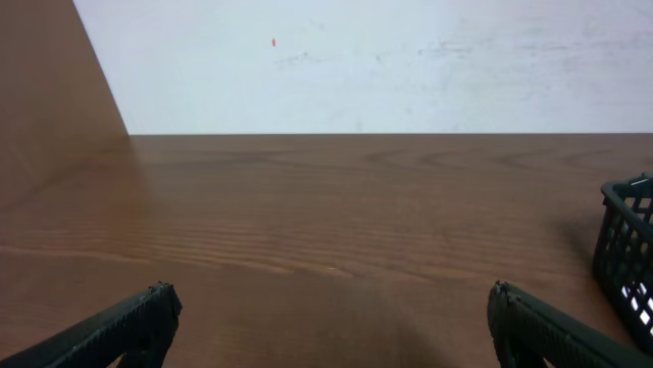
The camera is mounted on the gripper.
[request] Which side of the fingers is the black container located at (623, 250) on, and how far over?
[reply] Just about 0.231 meters right.
[request] Teleop check — nudging the hand 0.2 meters forward, would it still be short of the black container located at (623, 250)? Yes or no?
[reply] no
